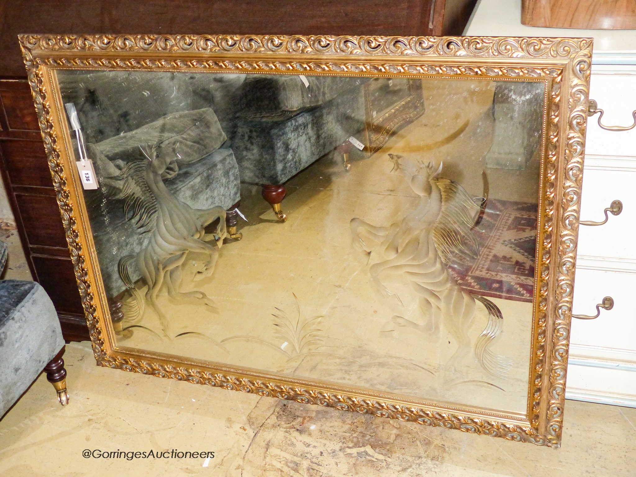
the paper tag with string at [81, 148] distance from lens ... 5.5 feet
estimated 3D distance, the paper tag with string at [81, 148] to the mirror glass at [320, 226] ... 1.6 feet
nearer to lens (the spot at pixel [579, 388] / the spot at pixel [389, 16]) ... The spot at pixel [389, 16]
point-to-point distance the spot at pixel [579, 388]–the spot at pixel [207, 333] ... 2.5 feet
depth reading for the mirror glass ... 5.3 feet
